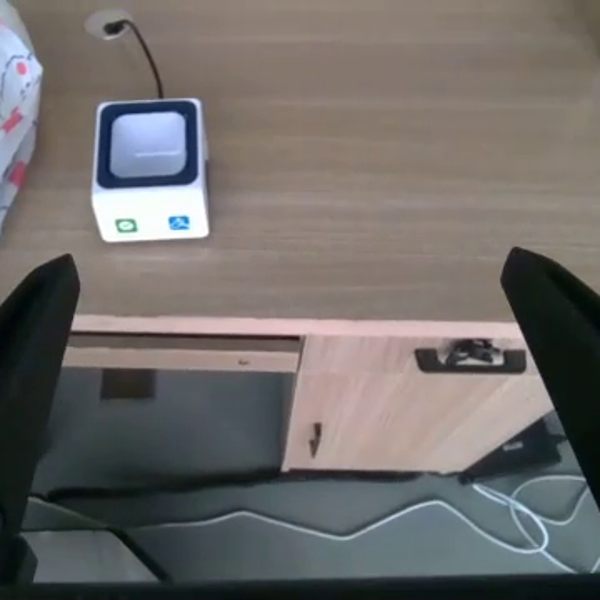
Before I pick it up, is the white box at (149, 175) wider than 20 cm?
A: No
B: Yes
A
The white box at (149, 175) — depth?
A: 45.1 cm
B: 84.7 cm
A
